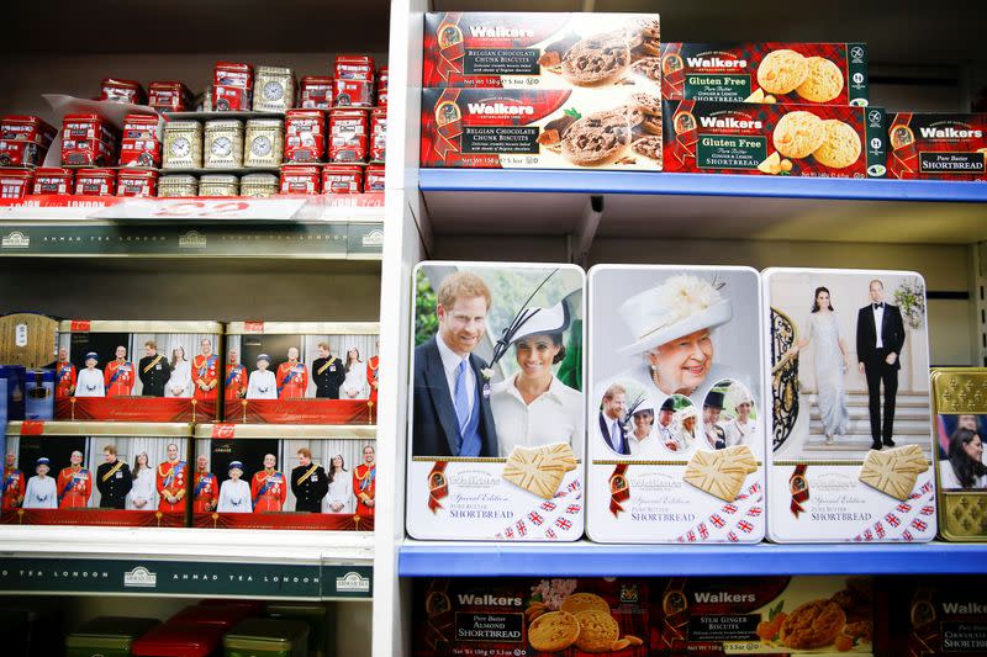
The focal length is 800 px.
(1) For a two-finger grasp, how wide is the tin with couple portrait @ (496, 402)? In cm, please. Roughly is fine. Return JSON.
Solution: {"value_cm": 13}
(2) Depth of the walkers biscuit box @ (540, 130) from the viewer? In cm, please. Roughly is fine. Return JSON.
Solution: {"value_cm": 67}
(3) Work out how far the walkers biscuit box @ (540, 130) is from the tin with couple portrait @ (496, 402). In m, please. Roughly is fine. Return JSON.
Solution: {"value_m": 0.23}
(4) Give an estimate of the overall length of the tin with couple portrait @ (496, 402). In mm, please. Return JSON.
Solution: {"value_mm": 214}
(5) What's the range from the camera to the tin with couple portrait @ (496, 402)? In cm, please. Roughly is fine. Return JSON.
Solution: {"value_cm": 62}
